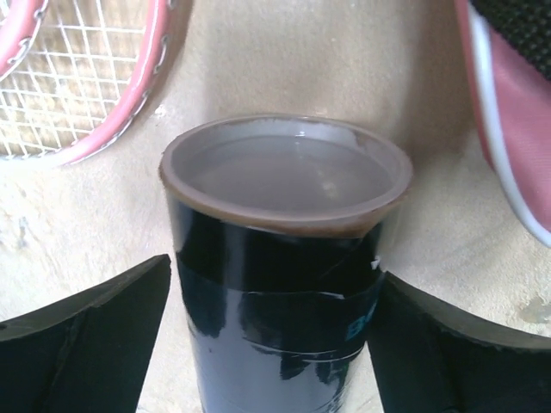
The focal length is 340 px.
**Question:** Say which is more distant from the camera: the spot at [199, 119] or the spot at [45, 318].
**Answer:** the spot at [199, 119]

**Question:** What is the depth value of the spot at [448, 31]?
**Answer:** 9.7 cm

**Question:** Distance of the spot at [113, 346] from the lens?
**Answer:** 9.0 cm

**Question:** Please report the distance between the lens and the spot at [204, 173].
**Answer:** 11.0 cm

